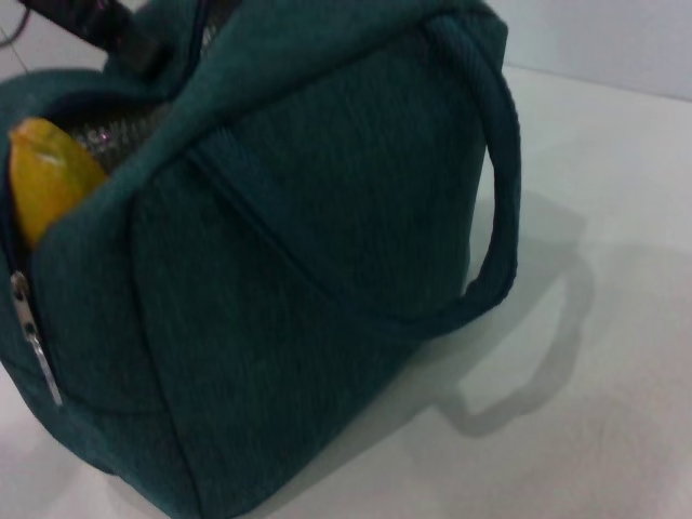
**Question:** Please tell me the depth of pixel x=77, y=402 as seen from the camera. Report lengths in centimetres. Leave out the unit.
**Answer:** 25.1

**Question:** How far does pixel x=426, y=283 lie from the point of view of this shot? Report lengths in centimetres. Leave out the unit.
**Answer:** 30.3

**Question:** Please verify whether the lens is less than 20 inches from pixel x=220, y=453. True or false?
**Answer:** True

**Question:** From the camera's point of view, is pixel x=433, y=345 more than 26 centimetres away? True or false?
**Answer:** True

